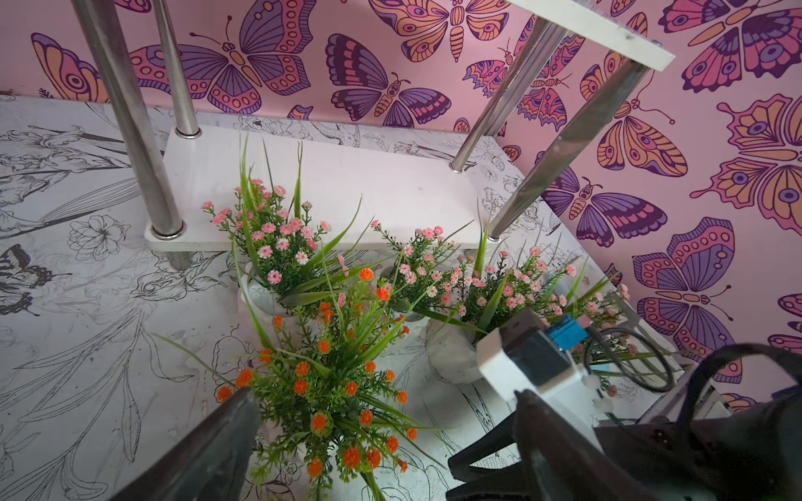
Side offset from my fingertips to the white pot at (x=449, y=345)?
Answer: Right 0.077 m
Determine the lateral and vertical displacement of the end effector required to align it with the metal leg at (x=132, y=107) in the gripper's frame.
Answer: Left 0.179 m; up 0.080 m
Robot, how far forward along the tool axis is the metal leg at (x=132, y=107) from your fingertips?
Answer: 0.155 m
Along the gripper's pointing direction, how far is the fingertip plane from the white pot at (x=449, y=345)?
Answer: 0.197 m
